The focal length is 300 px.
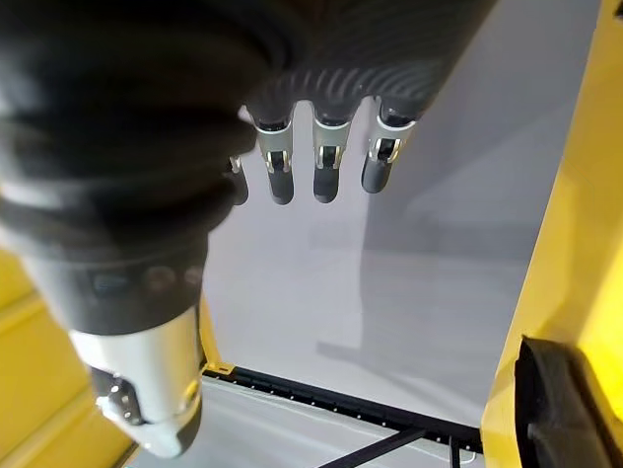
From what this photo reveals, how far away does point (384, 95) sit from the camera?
7.8cm

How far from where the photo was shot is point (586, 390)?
0.892 ft

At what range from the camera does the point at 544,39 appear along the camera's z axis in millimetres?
547

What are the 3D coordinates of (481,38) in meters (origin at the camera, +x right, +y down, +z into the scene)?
(0.320, -0.367, 0.579)

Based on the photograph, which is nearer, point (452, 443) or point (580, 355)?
point (580, 355)

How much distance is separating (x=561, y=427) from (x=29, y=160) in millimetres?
374

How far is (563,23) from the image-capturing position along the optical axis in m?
0.529

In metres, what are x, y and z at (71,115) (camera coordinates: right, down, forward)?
(-0.033, -0.017, 0.041)

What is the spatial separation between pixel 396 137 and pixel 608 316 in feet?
1.026

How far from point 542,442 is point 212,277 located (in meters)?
1.085

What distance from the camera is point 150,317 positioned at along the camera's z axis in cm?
6.2

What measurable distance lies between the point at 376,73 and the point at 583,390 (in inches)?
14.30

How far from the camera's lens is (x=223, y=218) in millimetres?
64

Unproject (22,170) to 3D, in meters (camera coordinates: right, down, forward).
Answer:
(-0.043, -0.009, 0.043)

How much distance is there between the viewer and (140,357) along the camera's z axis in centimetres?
6.7

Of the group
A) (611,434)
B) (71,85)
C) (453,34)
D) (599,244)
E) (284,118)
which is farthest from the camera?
(599,244)

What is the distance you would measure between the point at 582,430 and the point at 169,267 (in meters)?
0.348

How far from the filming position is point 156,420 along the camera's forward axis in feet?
0.257

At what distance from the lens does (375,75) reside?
70 mm

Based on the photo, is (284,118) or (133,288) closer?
(133,288)

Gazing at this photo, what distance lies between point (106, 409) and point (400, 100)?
110 millimetres

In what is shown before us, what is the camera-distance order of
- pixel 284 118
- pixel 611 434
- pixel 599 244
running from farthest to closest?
pixel 599 244 > pixel 611 434 > pixel 284 118

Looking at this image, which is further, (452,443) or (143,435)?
(452,443)
